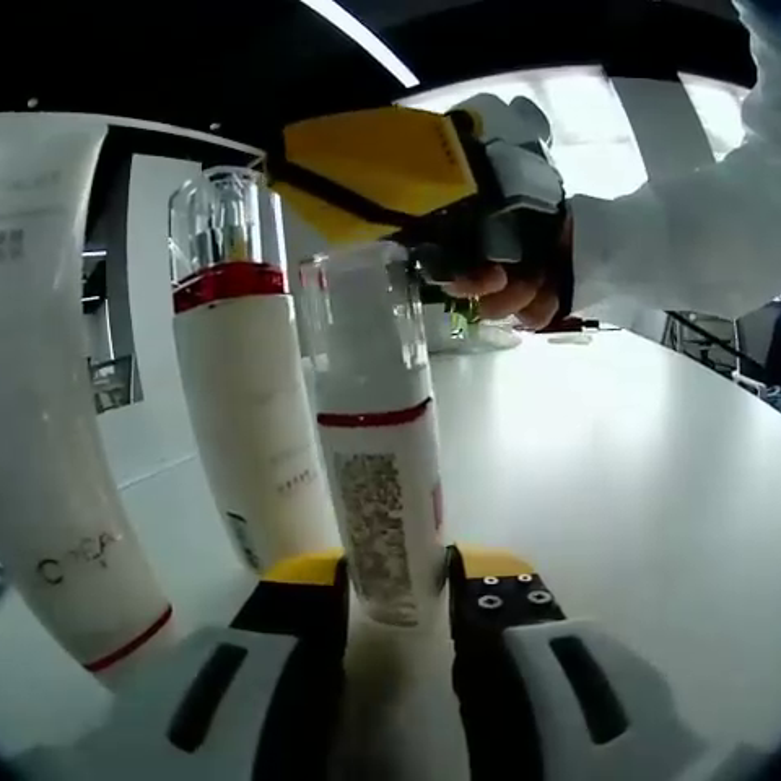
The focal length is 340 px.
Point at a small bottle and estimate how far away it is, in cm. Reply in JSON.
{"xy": [363, 309], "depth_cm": 7.1}
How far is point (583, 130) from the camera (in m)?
1.558
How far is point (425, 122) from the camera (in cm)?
6.6
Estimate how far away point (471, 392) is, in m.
0.418
